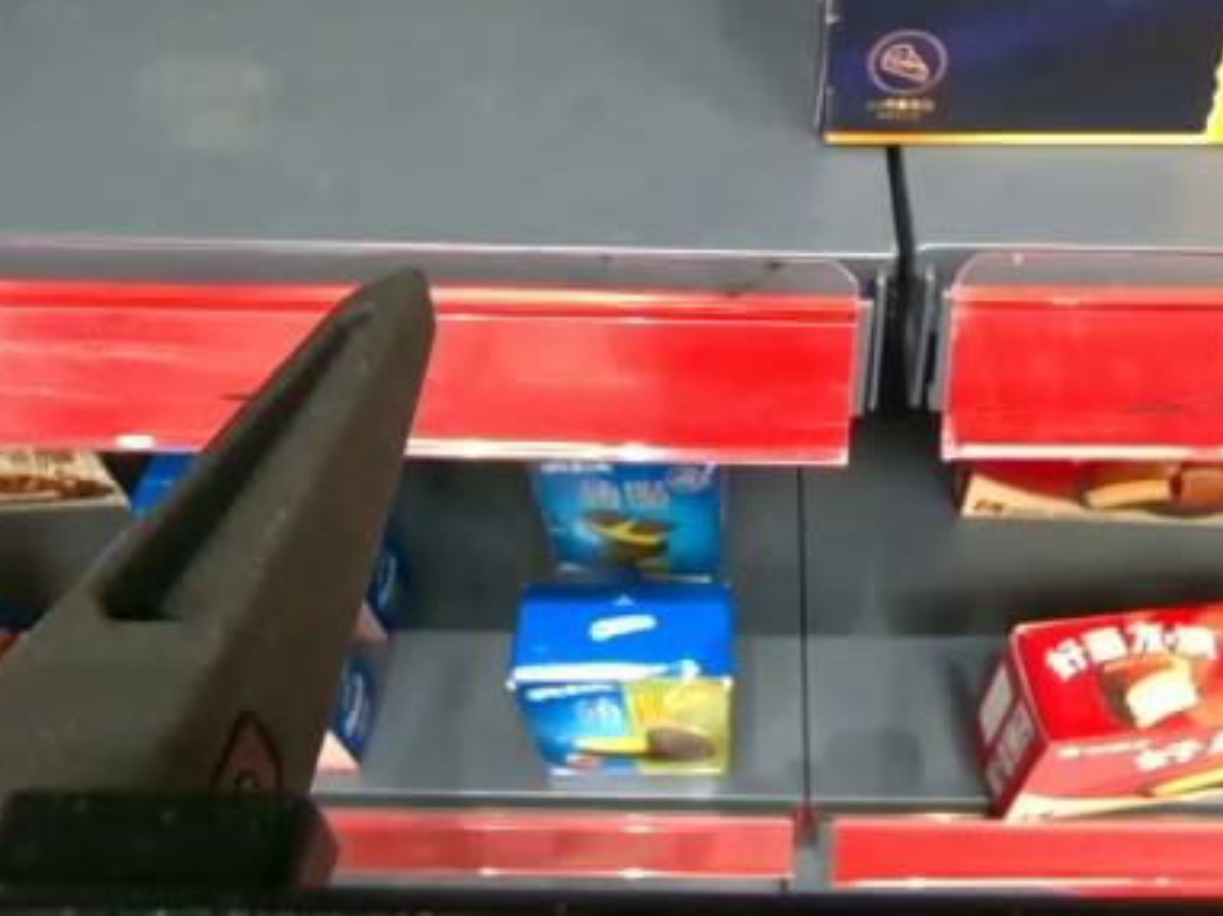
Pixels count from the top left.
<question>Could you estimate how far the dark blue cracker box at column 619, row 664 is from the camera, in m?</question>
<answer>Approx. 0.452 m.</answer>
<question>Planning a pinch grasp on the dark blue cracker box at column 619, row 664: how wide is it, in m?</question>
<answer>Approx. 0.095 m.</answer>
